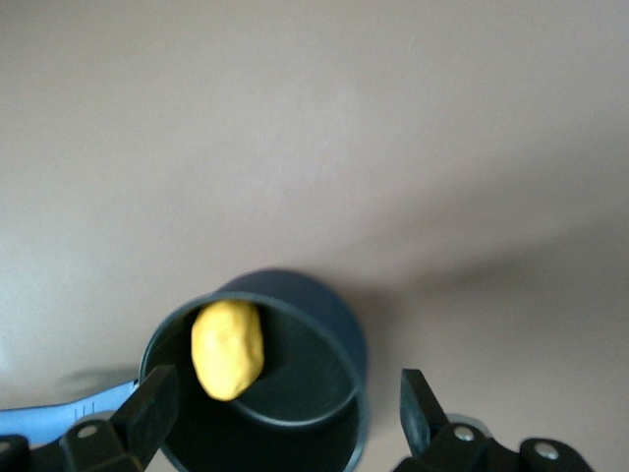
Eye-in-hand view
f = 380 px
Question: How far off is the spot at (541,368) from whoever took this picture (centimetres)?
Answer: Depth: 30.3 cm.

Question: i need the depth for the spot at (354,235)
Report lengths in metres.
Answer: About 0.316 m.

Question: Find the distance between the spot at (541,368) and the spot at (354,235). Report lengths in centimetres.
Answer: It's about 18.4 cm.

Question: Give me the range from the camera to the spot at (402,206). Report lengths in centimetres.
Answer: I'd estimate 30.3 cm.

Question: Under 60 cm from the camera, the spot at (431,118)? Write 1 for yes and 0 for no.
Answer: 1

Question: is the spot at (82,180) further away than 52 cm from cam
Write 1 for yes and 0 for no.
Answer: 0

